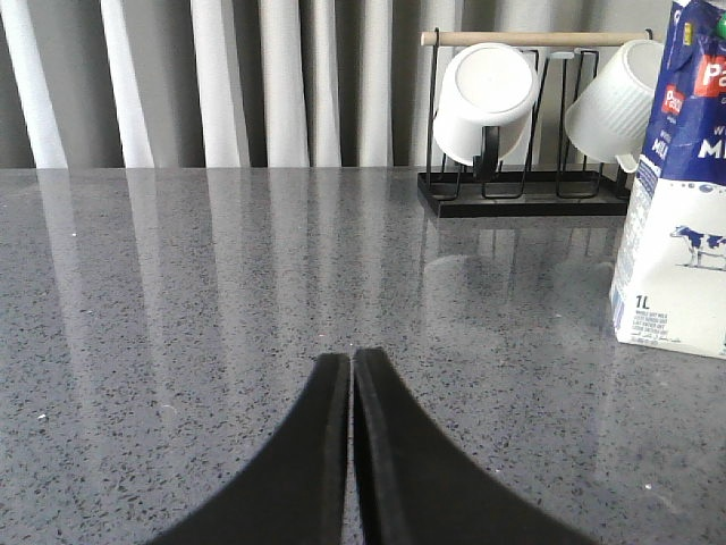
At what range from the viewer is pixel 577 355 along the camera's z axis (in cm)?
34.6

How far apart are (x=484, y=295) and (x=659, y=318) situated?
0.386 ft

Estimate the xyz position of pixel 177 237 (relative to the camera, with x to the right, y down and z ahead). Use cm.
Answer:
(-17.4, -0.9, 52.2)

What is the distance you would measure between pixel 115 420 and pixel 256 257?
0.213 metres

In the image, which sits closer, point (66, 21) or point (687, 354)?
point (687, 354)

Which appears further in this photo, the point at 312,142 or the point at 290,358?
the point at 312,142

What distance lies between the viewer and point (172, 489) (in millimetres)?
247

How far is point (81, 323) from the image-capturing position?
376mm

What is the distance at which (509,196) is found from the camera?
0.608m

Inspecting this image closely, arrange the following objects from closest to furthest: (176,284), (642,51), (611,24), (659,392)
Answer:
(659,392), (176,284), (642,51), (611,24)

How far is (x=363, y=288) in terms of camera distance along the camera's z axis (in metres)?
0.427

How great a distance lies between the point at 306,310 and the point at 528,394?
160 mm

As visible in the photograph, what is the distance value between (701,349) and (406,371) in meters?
0.180

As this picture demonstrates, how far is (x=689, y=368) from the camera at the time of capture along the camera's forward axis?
33.2 cm

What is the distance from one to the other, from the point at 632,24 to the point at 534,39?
0.259m

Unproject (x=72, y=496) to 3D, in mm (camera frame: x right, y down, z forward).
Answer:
(-126, 108, 243)

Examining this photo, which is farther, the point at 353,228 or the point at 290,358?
the point at 353,228

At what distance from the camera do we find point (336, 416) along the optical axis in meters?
0.087

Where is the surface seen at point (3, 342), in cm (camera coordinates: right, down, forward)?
(-22.7, 6.0, 35.4)

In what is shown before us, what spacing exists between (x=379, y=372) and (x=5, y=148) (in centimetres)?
84.5

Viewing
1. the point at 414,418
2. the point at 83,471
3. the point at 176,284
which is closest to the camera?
the point at 414,418

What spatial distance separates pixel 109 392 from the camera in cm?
30.8

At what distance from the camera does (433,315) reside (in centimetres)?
39.1
